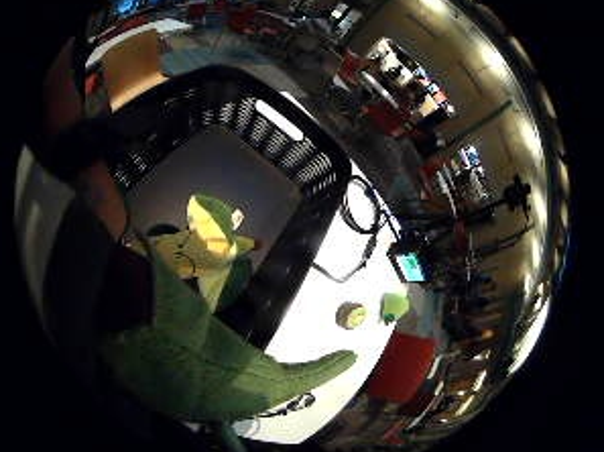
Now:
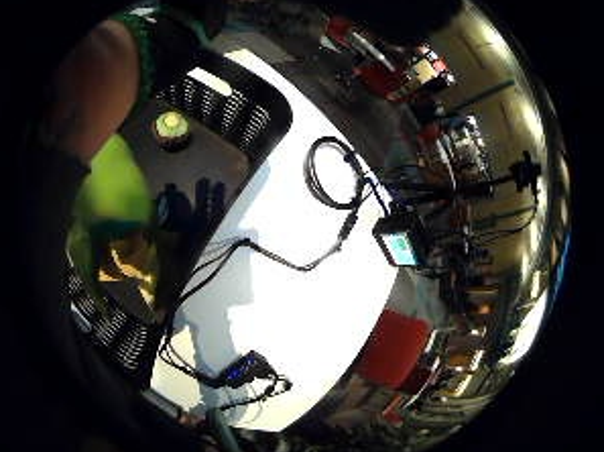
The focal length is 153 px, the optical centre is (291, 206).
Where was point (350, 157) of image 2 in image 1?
[370, 192]
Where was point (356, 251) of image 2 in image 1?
[376, 269]
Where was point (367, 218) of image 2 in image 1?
[383, 242]
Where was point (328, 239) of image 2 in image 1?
[356, 256]
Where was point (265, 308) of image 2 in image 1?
[308, 314]
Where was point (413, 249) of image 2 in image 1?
[421, 267]
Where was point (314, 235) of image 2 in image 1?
[345, 253]
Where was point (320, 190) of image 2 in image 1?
[350, 217]
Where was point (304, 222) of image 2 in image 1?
[338, 243]
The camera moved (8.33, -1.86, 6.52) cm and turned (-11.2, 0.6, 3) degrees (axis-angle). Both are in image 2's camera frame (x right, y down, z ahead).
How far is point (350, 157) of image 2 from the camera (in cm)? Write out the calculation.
Match in image 1: (370, 192)
Lens distortion: too large to triangulate
Depth ≈ 33.7 cm
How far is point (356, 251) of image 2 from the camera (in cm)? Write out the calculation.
Match in image 1: (376, 269)
Lens distortion: too large to triangulate
Depth ≈ 32.7 cm
